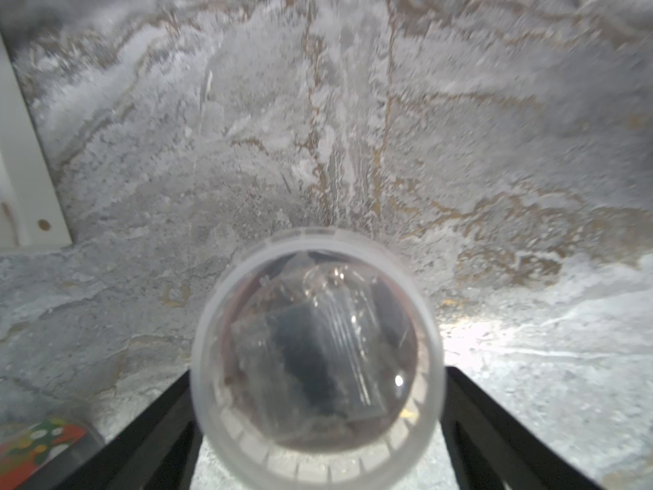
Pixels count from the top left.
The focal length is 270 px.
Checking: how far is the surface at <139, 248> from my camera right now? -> 13.8 centimeters
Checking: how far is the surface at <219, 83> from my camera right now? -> 13.3 centimeters
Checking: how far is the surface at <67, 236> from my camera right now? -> 13.5 centimeters
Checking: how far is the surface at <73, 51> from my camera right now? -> 13.4 centimeters
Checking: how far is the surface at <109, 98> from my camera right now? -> 13.4 centimeters
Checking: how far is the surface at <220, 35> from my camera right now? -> 13.1 centimeters
